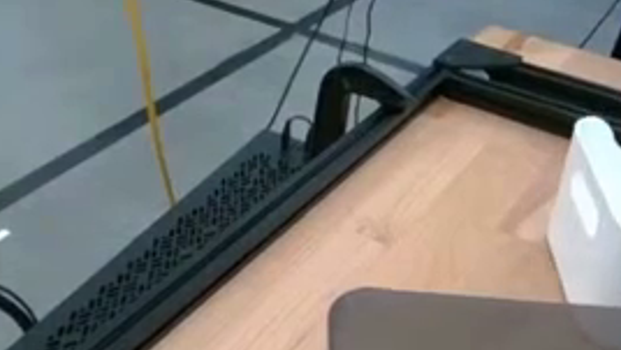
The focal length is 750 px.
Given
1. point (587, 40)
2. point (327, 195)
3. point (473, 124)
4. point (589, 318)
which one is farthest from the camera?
point (587, 40)

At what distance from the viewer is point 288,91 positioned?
251.7 cm

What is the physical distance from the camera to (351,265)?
1.635 feet

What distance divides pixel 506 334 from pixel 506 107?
34.6cm

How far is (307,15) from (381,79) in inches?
96.50

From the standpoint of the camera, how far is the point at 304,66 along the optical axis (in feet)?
8.76

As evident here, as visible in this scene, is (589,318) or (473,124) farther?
(473,124)

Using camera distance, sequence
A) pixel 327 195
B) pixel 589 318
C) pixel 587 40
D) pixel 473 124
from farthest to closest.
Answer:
1. pixel 587 40
2. pixel 473 124
3. pixel 327 195
4. pixel 589 318

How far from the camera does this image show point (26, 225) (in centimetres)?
179.5

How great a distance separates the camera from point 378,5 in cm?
312.6

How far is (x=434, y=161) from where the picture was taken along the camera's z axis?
615mm

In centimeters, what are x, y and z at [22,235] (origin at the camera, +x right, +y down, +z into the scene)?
(-70.8, 14.4, 176.0)

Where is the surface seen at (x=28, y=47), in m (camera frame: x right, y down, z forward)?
(-0.994, -0.455, 2.597)

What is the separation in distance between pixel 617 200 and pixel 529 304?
0.402 ft

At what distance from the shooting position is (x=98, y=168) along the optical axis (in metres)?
2.04

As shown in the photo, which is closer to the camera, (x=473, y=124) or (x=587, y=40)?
(x=473, y=124)

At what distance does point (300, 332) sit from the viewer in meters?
0.44

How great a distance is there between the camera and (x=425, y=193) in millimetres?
577

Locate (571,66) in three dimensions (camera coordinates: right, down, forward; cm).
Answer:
(23.9, -9.8, 77.5)

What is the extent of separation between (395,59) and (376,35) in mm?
177

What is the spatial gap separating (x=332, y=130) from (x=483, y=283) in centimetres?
22.6

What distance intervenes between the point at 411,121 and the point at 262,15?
2419 millimetres
